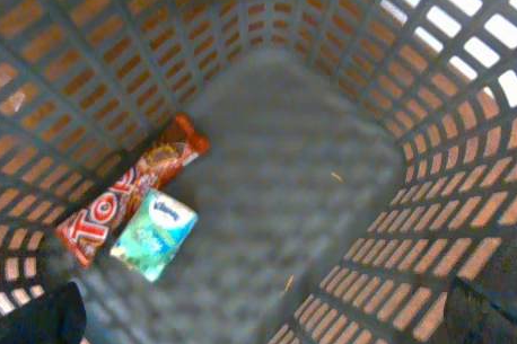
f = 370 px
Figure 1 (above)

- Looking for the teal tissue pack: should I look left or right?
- left
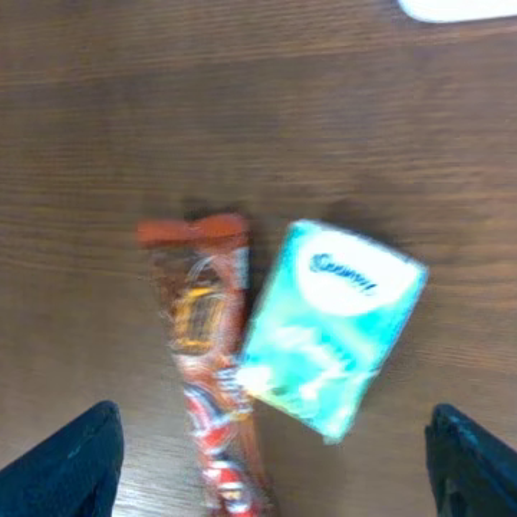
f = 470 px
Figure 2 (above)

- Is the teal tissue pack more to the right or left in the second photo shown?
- right
